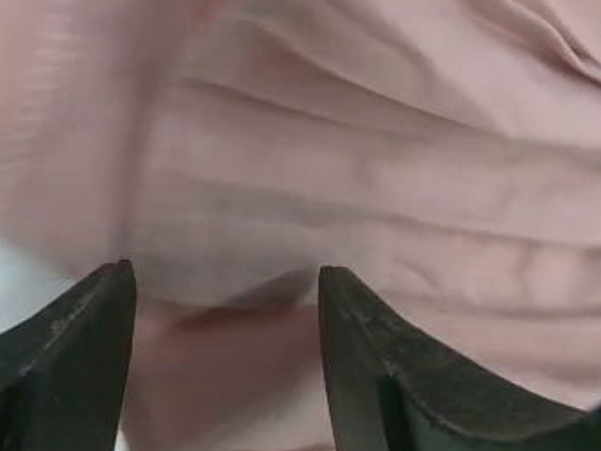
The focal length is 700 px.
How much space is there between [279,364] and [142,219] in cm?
4.8

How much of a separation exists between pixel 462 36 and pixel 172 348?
4.32 inches

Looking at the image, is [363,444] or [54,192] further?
[54,192]

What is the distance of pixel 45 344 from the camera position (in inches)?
3.85

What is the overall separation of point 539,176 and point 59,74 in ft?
0.44

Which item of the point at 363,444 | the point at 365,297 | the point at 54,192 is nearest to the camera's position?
the point at 363,444

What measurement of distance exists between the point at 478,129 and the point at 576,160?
39 millimetres

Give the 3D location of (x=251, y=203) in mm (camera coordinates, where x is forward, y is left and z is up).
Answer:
(173, 12, 6)

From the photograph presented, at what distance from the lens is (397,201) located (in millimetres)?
187

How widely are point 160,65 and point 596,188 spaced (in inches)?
5.32

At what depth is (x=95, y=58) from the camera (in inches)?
6.35

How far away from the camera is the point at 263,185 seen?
0.567 feet

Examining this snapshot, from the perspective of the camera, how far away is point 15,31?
6.18 inches

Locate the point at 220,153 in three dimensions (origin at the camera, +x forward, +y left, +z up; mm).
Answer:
(168, 19, 18)

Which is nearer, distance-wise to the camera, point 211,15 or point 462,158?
point 211,15

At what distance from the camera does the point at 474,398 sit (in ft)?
0.27

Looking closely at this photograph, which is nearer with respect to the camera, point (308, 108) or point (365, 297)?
point (365, 297)

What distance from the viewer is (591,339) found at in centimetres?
21.8

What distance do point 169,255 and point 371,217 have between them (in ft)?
0.18

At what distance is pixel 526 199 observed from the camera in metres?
0.20

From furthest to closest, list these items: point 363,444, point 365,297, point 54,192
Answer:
1. point 54,192
2. point 365,297
3. point 363,444

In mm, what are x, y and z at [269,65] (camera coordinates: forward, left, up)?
(169, 8, 39)

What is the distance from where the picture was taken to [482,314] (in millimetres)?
205
